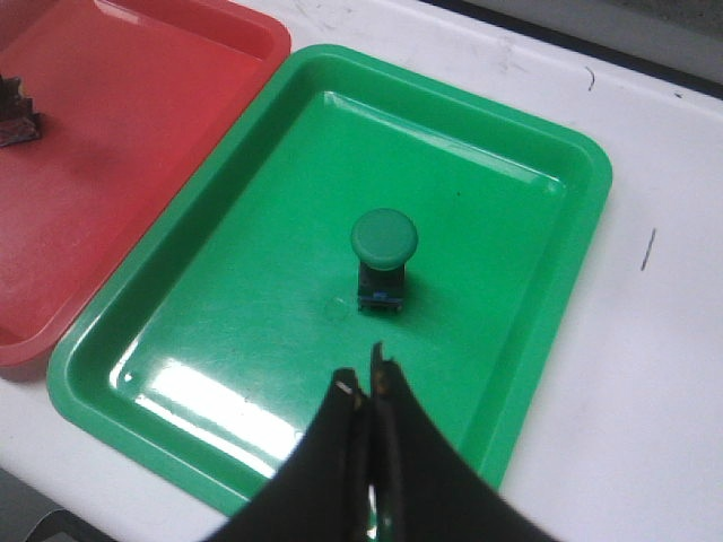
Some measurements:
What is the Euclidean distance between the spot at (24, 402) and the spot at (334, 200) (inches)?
Somewhere around 9 in.
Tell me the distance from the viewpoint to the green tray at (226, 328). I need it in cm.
Roughly 37 cm from the viewpoint.
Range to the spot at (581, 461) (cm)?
Somewhere near 33 cm.
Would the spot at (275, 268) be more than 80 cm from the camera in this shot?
No
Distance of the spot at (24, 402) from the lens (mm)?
Close to 341 mm.
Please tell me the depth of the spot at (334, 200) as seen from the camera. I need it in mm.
413 mm from the camera.
